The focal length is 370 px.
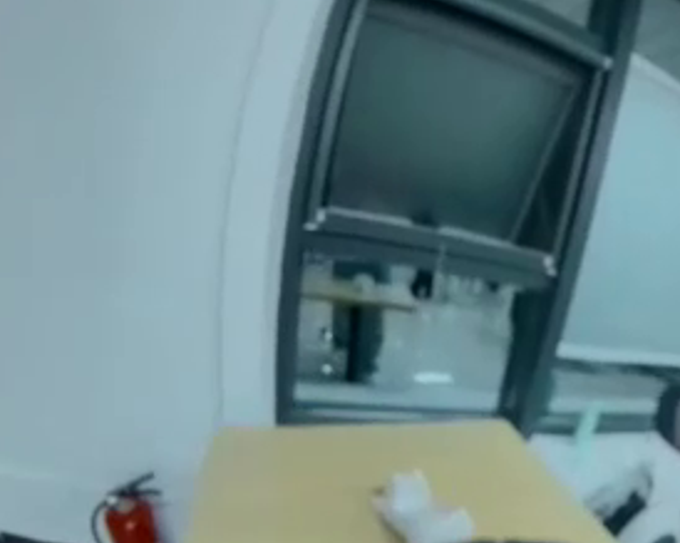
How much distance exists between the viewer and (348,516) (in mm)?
482

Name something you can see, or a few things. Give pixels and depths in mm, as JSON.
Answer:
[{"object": "desk", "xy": [281, 497], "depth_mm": 529}]

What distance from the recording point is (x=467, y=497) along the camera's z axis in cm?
49.8

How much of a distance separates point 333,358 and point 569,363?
1.01 metres

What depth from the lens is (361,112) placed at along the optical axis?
1281 mm

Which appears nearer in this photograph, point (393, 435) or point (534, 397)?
point (393, 435)

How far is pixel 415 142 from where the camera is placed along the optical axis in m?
1.30

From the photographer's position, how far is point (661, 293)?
122.2cm

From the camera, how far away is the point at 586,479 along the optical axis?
1.03 metres

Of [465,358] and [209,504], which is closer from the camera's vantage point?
[209,504]

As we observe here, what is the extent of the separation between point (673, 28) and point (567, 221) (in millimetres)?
1154

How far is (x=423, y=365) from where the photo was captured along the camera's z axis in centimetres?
142.8

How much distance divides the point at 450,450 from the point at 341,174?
3.278ft

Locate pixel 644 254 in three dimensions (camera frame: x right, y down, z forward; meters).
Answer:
(1.207, -0.133, 1.209)

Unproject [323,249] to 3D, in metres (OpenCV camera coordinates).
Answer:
(-0.046, -0.064, 1.136)

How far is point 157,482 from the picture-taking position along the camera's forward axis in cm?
95.3

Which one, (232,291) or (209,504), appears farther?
(232,291)

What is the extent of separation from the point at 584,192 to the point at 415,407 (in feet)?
3.36
